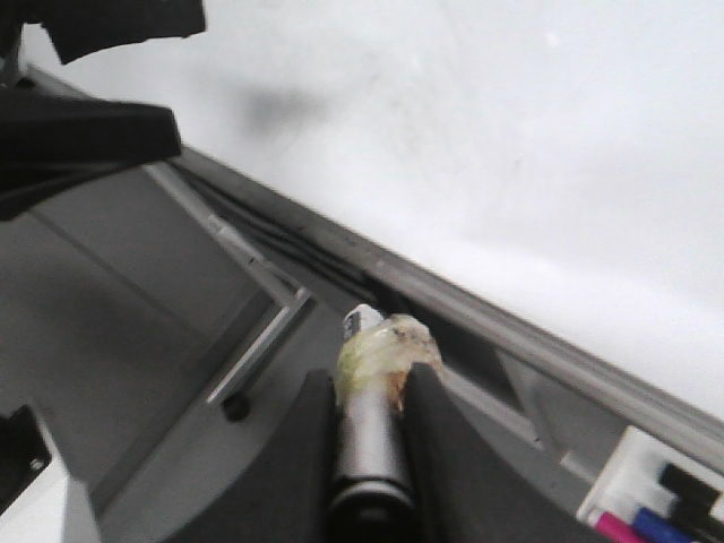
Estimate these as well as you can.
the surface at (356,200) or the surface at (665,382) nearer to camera surface at (665,382)
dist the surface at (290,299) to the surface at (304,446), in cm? 132.9
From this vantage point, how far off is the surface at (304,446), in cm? 8.2
